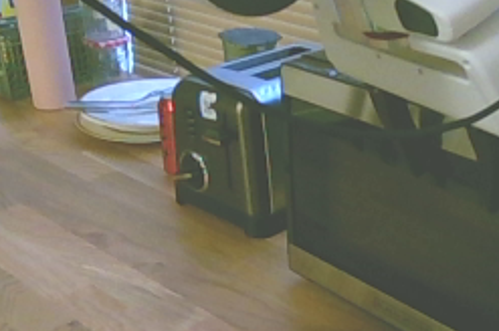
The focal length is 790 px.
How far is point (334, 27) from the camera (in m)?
0.592
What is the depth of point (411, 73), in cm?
54.7
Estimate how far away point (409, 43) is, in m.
0.528
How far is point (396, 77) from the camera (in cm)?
56.6
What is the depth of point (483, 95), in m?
0.496
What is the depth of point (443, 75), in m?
0.517
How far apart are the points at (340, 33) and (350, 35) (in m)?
0.012
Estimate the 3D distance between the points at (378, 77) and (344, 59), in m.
0.040
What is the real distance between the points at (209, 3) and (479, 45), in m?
0.157
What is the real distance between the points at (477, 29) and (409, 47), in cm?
7.3
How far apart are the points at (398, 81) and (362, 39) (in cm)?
4.2
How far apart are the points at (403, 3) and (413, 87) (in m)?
0.097
